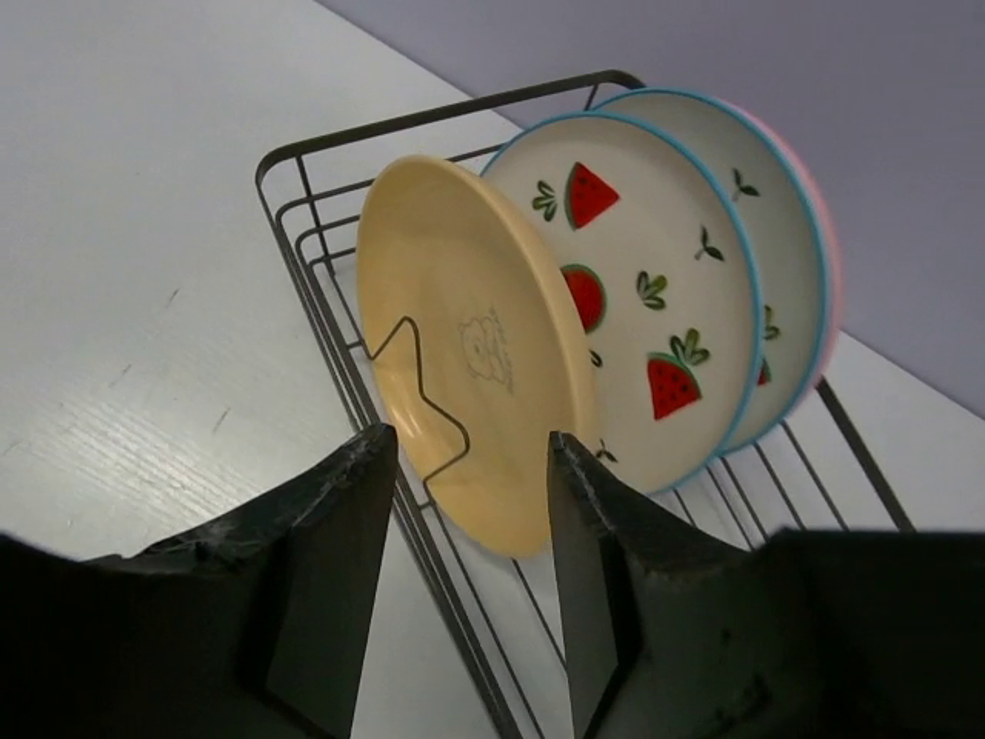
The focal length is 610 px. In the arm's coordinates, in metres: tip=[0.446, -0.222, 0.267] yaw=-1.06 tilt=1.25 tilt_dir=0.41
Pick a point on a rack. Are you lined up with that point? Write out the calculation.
Rack: at (497, 604)
Going straight down, the gripper lands at: (365, 532)
Error right in the picture ≈ 0.083 m
Error up in the picture ≈ -0.040 m
Picture right, in the arm's axes = (cos(yaw), sin(yaw)) = (cos(-1.06), sin(-1.06)) = (0.489, -0.872)
Picture up, in the arm's axes = (-sin(yaw), cos(yaw)) = (0.872, 0.489)
Move = error right × picture right + error up × picture up = 0.083 × (0.489, -0.872) + (-0.040) × (0.872, 0.489) = (0.006, -0.092) m
New position = tip + move = (0.446, -0.222) + (0.006, -0.092) = (0.452, -0.314) m
Distance to move = √(0.006² + (-0.092)²) = 0.092 m
Lined up (within 0.02 m)? 0.092 ≥ 0.02, so no
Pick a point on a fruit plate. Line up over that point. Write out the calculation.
Fruit plate: at (644, 234)
Going straight down, the gripper lands at: (365, 532)
Error right in the picture ≈ 0.104 m
Error up in the picture ≈ 0.129 m
Picture right, in the arm's axes = (cos(yaw), sin(yaw)) = (cos(-1.06), sin(-1.06)) = (0.489, -0.872)
Picture up, in the arm's axes = (-sin(yaw), cos(yaw)) = (0.872, 0.489)
Move = error right × picture right + error up × picture up = 0.104 × (0.489, -0.872) + 0.129 × (0.872, 0.489) = (0.163, -0.028) m
New position = tip + move = (0.446, -0.222) + (0.163, -0.028) = (0.609, -0.250) m
Distance to move = √(0.163² + (-0.028)²) = 0.165 m
Already lined up (within 0.02 m)? 0.165 ≥ 0.02, so no
